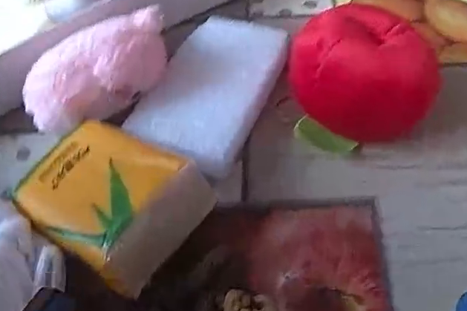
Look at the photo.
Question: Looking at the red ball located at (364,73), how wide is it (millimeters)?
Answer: 65 mm

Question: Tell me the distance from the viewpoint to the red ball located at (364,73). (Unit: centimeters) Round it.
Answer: 18 cm

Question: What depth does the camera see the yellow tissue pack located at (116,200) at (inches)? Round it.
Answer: 6 in

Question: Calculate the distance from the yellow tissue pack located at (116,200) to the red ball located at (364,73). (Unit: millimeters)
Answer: 106 mm

